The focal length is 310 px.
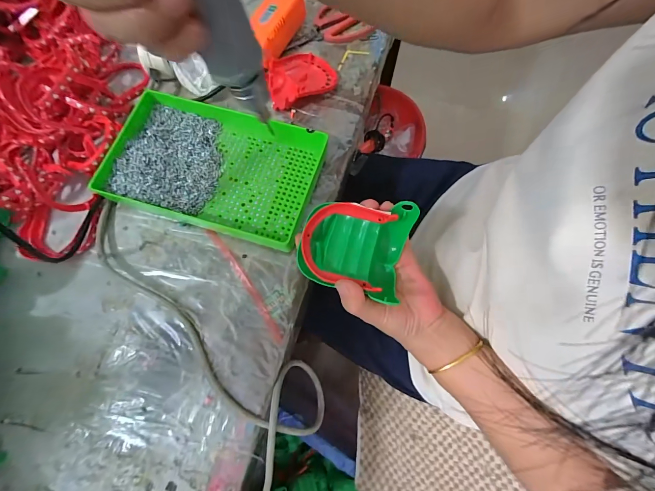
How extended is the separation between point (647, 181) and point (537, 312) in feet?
0.32

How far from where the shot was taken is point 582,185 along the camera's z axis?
0.645 feet

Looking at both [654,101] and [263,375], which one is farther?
[263,375]

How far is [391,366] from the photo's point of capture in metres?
0.44

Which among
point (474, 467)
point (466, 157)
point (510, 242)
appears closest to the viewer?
point (510, 242)

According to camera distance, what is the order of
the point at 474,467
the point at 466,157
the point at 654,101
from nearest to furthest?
the point at 654,101
the point at 474,467
the point at 466,157

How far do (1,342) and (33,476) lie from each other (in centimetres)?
14.0

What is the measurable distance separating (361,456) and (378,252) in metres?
0.42

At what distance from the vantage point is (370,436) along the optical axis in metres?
0.53

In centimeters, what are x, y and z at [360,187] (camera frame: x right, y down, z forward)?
(5.4, -9.5, 50.1)

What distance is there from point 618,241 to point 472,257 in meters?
0.13

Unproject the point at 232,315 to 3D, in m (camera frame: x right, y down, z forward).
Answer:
(-0.105, 0.077, 0.340)

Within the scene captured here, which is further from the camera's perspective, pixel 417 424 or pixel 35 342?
pixel 417 424

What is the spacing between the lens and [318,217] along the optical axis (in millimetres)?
282

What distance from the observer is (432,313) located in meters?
0.30

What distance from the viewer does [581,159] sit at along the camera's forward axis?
198 mm

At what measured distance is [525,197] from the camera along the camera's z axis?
0.25m

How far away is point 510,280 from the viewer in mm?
247

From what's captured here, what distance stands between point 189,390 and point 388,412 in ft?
1.12

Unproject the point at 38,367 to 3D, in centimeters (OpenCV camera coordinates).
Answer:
(-30.7, 12.9, 32.6)

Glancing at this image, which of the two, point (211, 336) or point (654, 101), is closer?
point (654, 101)

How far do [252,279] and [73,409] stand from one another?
21.6 cm

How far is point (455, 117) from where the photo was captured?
4.014 ft
